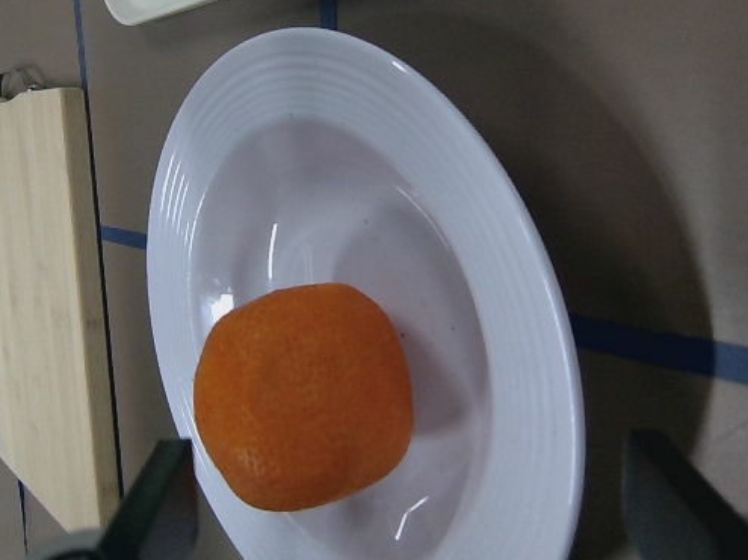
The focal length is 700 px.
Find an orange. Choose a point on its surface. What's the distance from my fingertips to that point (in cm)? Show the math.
Where the fingertips would meet: at (406, 455), depth ≈ 16.0 cm
Orange: at (307, 394), depth ≈ 20.5 cm
Ahead = object depth - fingertip depth = 20.5 - 16.0 = 4.5 cm
Right of the fingertips ≈ -2.6 cm
Down from the fingertips ≈ -0.1 cm
Straight-line distance = sqrt(ahead^2 + right^2 + down^2) = sqrt(4.5^2 + (-2.6)^2 + (-0.1)^2) = 5.2 cm
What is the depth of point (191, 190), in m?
0.297
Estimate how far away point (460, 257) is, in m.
0.190
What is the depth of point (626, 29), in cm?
18.0
